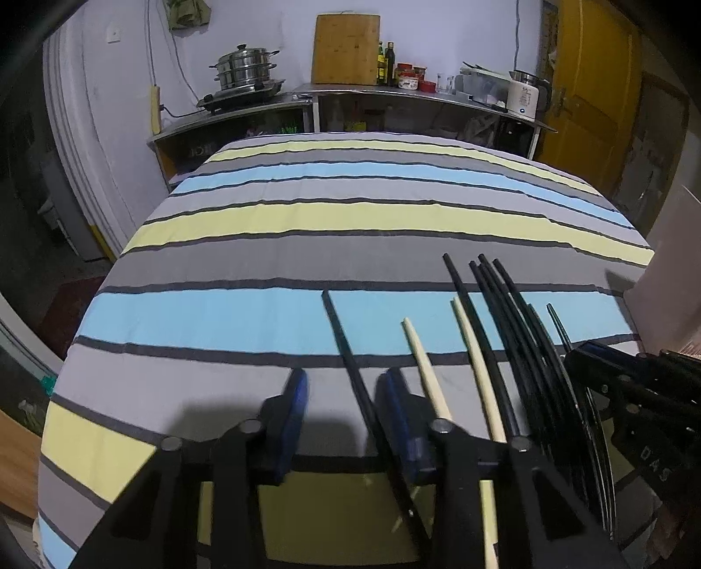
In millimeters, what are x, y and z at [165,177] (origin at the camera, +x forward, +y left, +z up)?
(943, 851, 605)

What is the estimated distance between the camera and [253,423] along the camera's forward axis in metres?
0.08

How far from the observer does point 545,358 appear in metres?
0.13

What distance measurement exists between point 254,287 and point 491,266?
6.48 inches

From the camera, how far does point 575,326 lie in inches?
5.52

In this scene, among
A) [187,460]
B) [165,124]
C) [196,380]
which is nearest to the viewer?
[187,460]

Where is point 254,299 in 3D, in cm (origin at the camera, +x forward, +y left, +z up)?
(15.8, 5.6, 0.4)

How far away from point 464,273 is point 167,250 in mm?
237

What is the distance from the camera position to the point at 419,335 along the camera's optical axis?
142 mm

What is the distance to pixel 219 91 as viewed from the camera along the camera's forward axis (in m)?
0.76

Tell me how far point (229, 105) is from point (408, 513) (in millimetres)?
1240

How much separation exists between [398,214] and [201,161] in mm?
1228

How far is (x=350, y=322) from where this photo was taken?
147 millimetres

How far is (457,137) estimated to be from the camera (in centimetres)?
116.4

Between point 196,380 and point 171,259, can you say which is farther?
point 171,259

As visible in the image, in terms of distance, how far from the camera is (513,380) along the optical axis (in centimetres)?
12.2

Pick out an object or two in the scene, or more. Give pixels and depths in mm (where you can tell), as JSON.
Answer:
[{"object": "striped cloth", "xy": [333, 245], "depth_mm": 187}, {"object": "steel steamer pot", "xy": [246, 66]}, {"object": "wooden cutting board", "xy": [346, 48]}, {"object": "white kettle", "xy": [524, 99]}, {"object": "single black chopstick", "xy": [346, 350], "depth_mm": 136}]

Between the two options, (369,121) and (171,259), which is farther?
(369,121)
